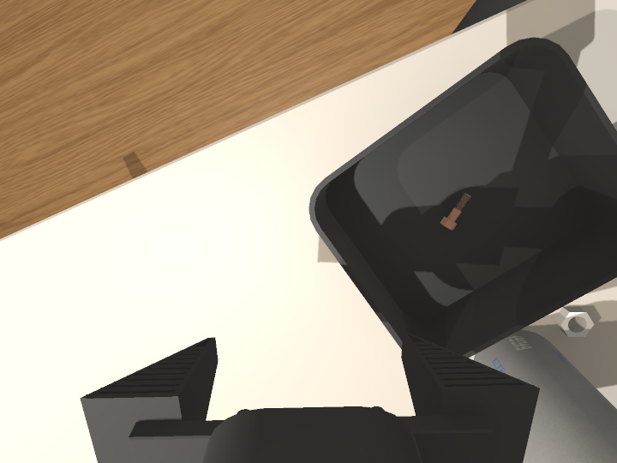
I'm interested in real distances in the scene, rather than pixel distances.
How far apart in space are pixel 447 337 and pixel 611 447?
8.3 cm

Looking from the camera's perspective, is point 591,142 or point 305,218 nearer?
point 591,142

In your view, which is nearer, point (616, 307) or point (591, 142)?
point (591, 142)

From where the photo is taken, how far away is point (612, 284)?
23.7 cm

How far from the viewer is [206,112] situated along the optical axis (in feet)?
3.88

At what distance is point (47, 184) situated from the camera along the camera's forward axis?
1301 millimetres

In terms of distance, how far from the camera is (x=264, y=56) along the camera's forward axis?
1128 mm

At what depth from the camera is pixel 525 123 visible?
223mm

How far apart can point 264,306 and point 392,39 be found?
1024 mm

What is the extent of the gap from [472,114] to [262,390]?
0.23 metres

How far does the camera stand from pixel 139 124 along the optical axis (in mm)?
1219

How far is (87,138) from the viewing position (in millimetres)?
1251

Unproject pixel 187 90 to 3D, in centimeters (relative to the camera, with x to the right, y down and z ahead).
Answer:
(-36.5, -42.4, 117.8)

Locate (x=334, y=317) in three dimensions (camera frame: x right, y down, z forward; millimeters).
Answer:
(18, 58, 265)

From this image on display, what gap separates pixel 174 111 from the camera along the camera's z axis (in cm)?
119.5

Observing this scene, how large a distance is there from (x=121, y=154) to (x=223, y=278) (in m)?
1.15

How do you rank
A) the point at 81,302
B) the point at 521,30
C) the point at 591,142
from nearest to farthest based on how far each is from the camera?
the point at 591,142 → the point at 521,30 → the point at 81,302
